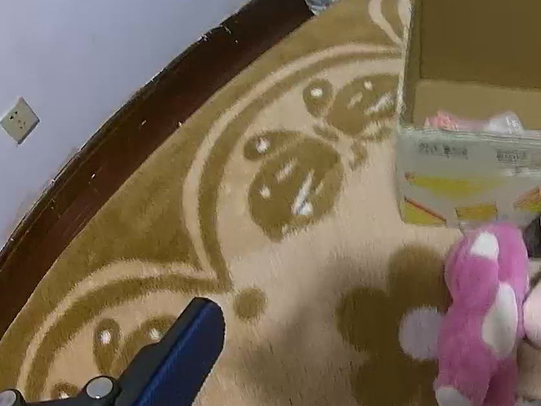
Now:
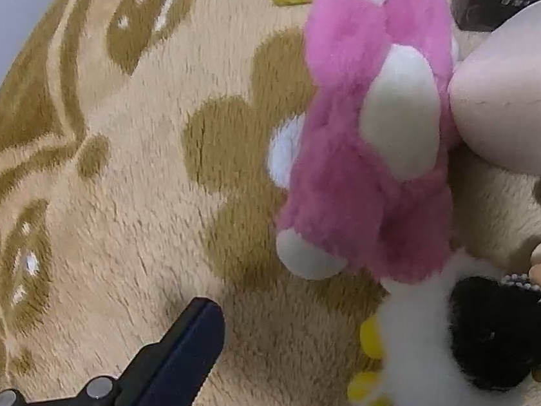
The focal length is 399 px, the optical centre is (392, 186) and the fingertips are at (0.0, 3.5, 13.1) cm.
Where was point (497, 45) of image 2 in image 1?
out of view
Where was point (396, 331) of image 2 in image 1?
out of view
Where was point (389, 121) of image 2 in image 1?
[496, 329]
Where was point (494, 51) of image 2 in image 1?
out of view
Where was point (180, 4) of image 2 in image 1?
[323, 197]
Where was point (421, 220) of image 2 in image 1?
[504, 381]
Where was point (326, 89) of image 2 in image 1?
[465, 308]
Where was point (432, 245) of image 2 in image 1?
[508, 394]
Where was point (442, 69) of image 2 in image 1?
[521, 295]
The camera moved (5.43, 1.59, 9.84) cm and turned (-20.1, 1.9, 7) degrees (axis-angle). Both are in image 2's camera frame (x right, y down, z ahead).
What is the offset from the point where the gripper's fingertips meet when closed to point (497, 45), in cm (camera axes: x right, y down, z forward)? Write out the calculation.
Match in image 1: out of view, so can't triangulate
Depth ≈ 12.5 cm
Right of the camera ≈ 3.6 cm
Down from the camera ≈ -4.7 cm
From the fingertips = (right, down, depth) - fingertips = (3.6, -4.7, 12.5) - (0.0, 3.5, 13.1) = (3.6, -8.2, -0.6) cm
Would the fingertips close on that exact spot? no
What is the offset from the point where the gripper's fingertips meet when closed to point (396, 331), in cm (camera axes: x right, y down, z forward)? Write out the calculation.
Match in image 1: out of view, so can't triangulate
Depth ≈ 11.0 cm
Right of the camera ≈ 0.1 cm
Down from the camera ≈ 4.2 cm
From the fingertips = (right, down, depth) - fingertips = (0.1, 4.2, 11.0) - (0.0, 3.5, 13.1) = (0.1, 0.7, -2.1) cm
Would the fingertips close on that exact spot? yes
